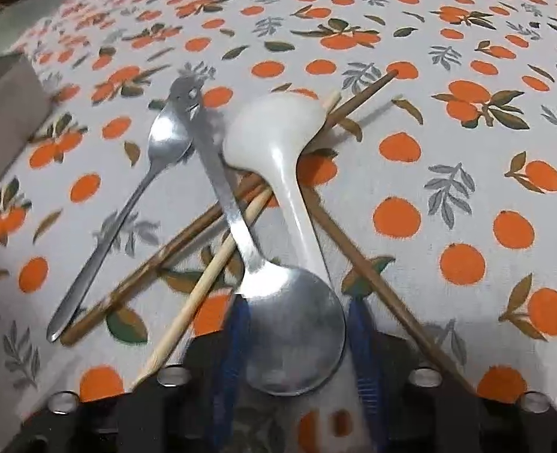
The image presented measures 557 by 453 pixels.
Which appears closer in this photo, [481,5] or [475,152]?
[475,152]

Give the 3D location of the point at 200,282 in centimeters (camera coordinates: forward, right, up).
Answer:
(14.2, -3.1, -2.2)

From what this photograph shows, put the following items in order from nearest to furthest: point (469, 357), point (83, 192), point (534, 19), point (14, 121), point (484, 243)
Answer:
point (469, 357) < point (484, 243) < point (83, 192) < point (14, 121) < point (534, 19)

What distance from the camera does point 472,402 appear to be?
66mm

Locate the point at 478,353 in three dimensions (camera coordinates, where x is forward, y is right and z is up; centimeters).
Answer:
(11.4, 7.1, -4.6)

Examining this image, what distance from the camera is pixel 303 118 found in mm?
162

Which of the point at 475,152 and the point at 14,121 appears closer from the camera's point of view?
the point at 475,152

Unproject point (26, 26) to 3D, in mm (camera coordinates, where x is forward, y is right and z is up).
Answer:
(459, -445, 340)

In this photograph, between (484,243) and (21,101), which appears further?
(21,101)

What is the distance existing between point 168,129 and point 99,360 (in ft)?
0.384

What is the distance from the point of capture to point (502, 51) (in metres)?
0.220

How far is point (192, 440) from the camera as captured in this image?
0.065 m

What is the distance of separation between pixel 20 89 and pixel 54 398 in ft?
0.787

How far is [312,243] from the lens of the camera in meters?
0.141

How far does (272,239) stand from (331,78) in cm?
11.9

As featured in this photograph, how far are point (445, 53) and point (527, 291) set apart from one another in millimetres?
180

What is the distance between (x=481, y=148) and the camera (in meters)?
0.168

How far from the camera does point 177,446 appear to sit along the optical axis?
0.213ft

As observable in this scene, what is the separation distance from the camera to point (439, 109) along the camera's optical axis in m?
0.187

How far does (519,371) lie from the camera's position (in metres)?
0.106

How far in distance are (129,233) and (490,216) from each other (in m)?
0.166

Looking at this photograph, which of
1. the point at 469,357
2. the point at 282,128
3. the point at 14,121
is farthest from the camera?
the point at 14,121

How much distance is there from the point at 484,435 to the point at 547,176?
14.9cm
